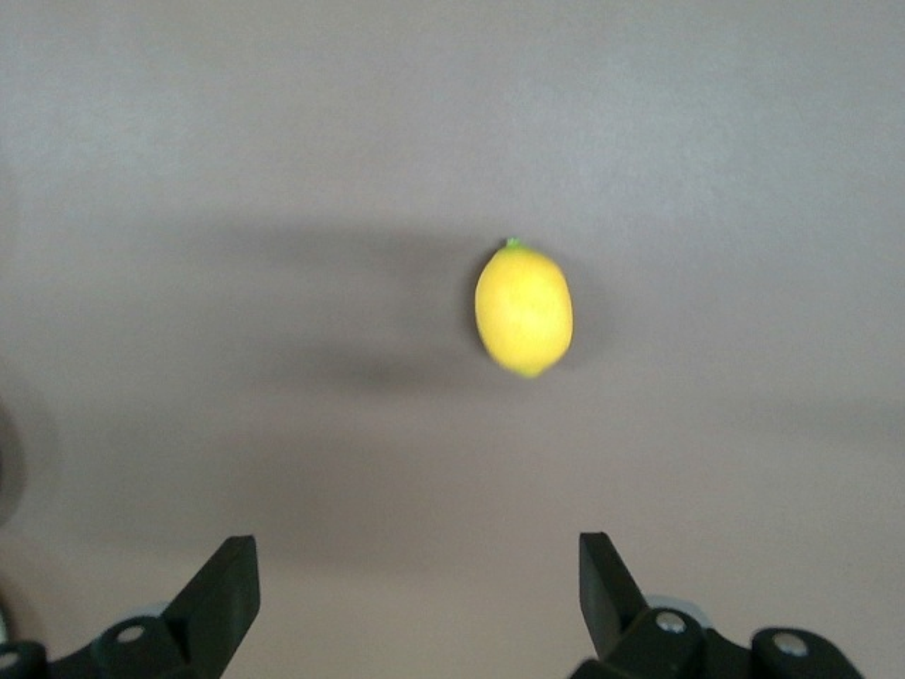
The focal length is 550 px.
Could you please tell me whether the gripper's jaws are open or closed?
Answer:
The gripper's jaws are open, with a wide gap between them.
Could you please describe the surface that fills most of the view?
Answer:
A plain, smooth greyish-beige surface.
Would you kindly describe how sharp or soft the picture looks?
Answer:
Slightly soft and a bit grainy.
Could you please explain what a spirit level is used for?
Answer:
A spirit level is used to check whether a surface is perfectly horizontal or vertical.
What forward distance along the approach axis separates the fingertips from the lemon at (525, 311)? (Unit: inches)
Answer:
6.5
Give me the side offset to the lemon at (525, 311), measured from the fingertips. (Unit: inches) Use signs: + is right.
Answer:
+2.1
